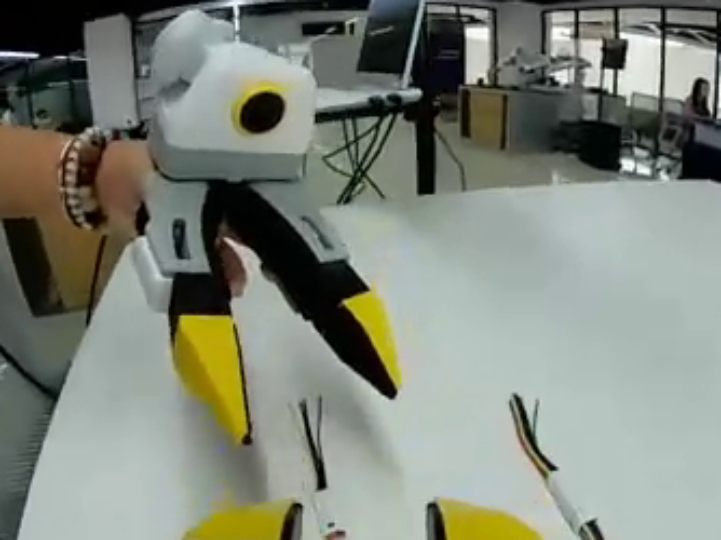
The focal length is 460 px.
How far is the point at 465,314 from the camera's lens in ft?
1.148

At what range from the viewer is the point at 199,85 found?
0.597 feet

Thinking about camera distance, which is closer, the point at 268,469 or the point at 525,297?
the point at 268,469

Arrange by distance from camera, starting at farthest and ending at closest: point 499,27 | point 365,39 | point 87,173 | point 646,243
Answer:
point 499,27 → point 365,39 → point 646,243 → point 87,173

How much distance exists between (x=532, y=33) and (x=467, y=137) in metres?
2.129

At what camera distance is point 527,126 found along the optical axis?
474.1 cm

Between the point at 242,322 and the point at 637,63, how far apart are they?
6.179m

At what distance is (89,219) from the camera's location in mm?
248

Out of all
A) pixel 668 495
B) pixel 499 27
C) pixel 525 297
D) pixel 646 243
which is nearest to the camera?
pixel 668 495

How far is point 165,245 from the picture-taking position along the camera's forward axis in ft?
0.600

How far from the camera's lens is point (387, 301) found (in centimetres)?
37.5

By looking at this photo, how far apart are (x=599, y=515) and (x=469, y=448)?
7.9 centimetres

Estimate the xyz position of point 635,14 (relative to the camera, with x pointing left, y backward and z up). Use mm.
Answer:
(-3473, -4360, 3335)

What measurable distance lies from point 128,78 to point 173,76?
6.288 meters

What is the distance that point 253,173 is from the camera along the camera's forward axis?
22.5 centimetres

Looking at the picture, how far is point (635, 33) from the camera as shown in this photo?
14.613 ft

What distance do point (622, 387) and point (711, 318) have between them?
0.165 m

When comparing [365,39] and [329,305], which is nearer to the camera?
[329,305]

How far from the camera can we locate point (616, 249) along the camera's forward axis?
0.464 meters

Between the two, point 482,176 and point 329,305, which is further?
point 482,176

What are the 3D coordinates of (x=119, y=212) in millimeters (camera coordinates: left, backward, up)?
(139, -238, 35)

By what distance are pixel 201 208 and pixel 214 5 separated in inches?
253.39

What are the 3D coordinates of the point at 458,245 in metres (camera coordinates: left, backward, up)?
(-0.105, -0.483, 0.027)
